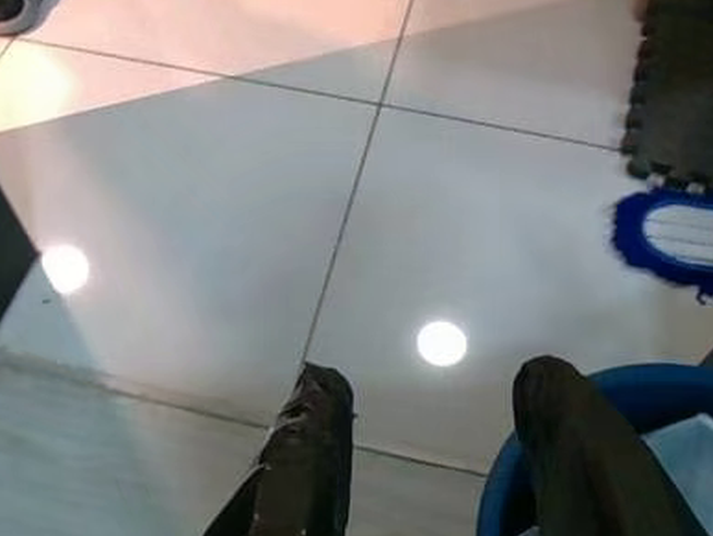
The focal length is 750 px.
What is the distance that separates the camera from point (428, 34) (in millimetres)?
1162

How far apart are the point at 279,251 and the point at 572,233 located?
0.368 meters

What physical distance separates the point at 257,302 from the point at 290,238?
0.326 ft

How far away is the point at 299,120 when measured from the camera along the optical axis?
1042 millimetres

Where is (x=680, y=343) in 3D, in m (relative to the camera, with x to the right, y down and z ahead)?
(0.378, 0.089, 0.868)

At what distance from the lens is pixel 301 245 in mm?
921

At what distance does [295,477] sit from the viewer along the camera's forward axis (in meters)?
0.074

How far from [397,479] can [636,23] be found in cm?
84.9

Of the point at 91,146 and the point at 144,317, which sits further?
the point at 91,146

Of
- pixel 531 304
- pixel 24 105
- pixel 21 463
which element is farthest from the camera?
pixel 24 105

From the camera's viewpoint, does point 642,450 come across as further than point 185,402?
No

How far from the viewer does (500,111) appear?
1073 millimetres

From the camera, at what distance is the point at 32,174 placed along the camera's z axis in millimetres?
961

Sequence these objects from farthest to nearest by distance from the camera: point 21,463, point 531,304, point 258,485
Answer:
point 531,304
point 21,463
point 258,485

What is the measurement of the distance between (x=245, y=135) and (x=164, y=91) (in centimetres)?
14.1

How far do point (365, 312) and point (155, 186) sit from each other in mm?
318

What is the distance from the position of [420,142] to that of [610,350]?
375 millimetres

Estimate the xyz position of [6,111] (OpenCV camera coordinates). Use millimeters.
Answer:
(-468, -208, 1022)

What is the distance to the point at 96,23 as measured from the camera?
3.727 feet

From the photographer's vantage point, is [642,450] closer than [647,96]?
Yes

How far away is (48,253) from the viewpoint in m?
0.896

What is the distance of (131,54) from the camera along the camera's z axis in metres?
1.100

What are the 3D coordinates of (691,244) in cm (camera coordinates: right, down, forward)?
(42.1, -2.9, 94.5)
